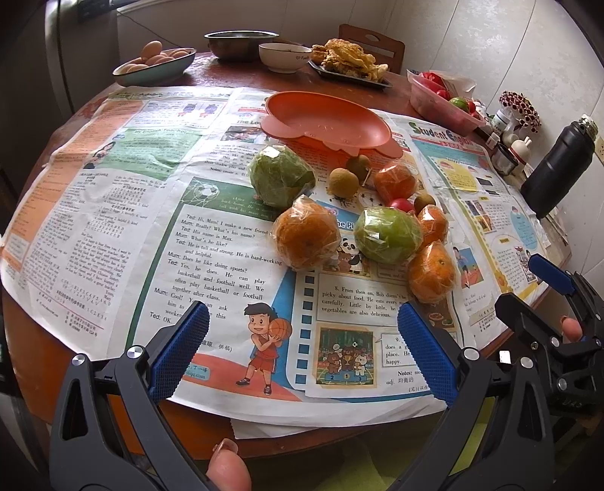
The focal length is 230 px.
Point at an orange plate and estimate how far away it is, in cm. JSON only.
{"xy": [311, 118], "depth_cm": 27.8}
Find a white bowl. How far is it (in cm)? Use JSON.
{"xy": [282, 58], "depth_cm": 35.6}
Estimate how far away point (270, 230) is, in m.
0.176
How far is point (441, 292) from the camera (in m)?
0.142
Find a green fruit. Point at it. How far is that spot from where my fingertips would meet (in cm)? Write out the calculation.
Where the fingertips would meet: pixel (301, 302), depth: about 13.1 cm
Green fruit: pixel (387, 234), depth: about 15.3 cm
Forward = object depth - fingertip depth = 15.3 - 13.1 = 2.2 cm
Right of the fingertips: about 5.9 cm
Down from the fingertips: about -4.0 cm
Straight-line distance = sqrt(forward^2 + right^2 + down^2) = sqrt(2.2^2 + 5.9^2 + (-4.0)^2) = 7.5 cm
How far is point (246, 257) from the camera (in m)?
0.160
